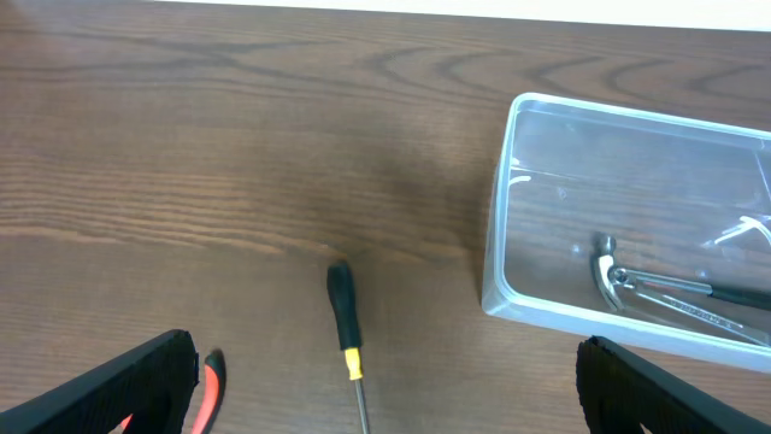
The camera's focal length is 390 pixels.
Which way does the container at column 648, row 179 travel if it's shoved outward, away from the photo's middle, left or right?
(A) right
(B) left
A
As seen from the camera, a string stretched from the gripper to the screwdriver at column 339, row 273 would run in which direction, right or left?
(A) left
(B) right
A
